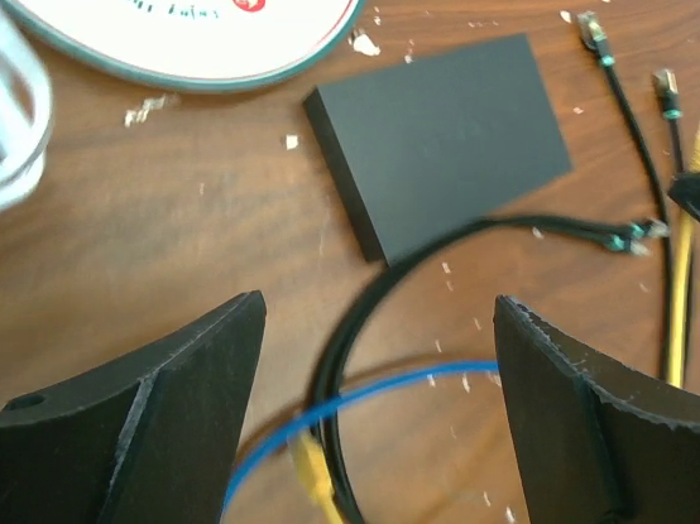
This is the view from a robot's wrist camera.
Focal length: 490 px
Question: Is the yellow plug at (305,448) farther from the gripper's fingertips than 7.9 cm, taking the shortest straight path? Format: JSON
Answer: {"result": true}

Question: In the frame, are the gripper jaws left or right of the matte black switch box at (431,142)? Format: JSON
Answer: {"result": "left"}

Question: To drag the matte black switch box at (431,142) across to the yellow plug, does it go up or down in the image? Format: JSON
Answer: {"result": "down"}

